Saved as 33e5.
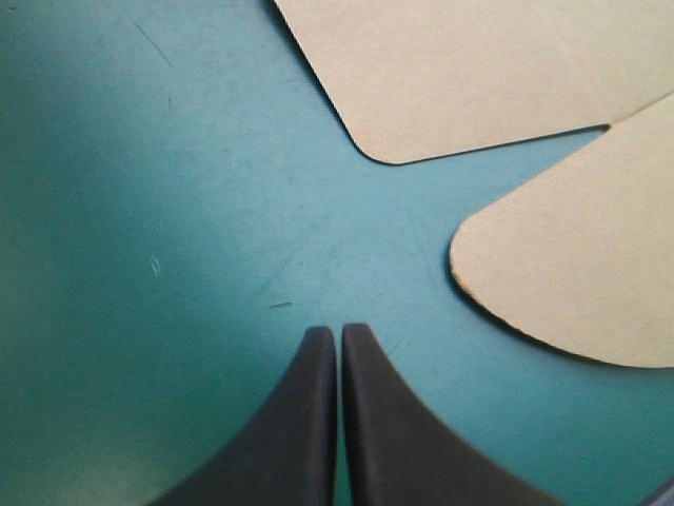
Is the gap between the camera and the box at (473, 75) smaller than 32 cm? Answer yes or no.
yes

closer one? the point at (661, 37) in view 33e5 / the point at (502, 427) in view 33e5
the point at (502, 427) in view 33e5

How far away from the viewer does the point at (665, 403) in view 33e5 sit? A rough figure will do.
19 cm

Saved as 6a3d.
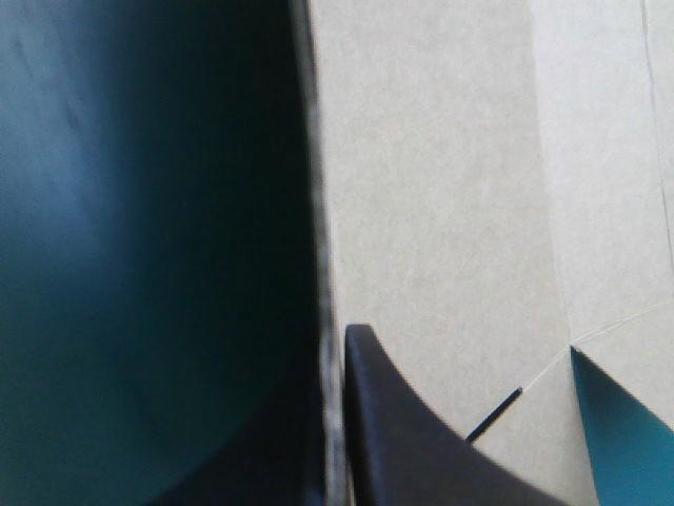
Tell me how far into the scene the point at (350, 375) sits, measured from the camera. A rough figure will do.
10 cm

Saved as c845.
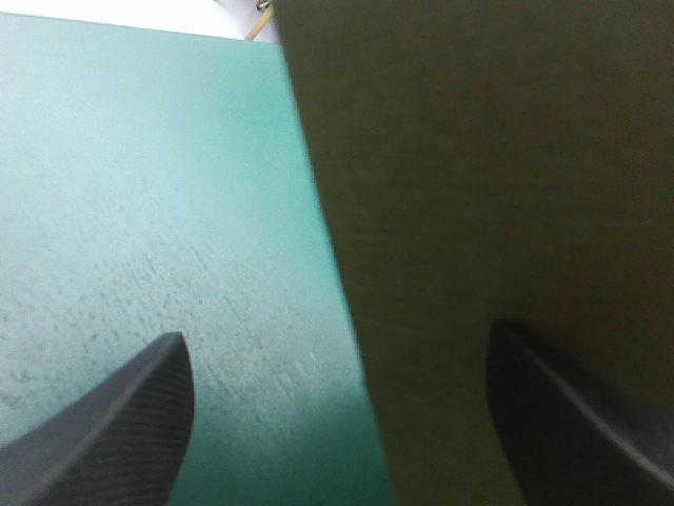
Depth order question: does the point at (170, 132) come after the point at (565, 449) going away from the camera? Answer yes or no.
yes

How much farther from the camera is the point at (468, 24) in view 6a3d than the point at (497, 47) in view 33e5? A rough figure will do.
4 cm

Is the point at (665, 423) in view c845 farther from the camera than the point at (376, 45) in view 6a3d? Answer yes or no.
no

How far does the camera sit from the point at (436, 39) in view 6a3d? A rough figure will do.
27 cm

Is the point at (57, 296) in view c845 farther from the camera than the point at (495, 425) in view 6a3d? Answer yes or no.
yes

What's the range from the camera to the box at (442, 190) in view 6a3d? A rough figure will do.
27 cm

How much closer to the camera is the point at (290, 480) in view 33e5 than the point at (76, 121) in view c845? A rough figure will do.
43 cm

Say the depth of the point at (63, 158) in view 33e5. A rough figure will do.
22 cm

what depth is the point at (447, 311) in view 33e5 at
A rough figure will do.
20 cm

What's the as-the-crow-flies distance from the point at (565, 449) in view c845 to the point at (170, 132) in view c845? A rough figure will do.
55 cm

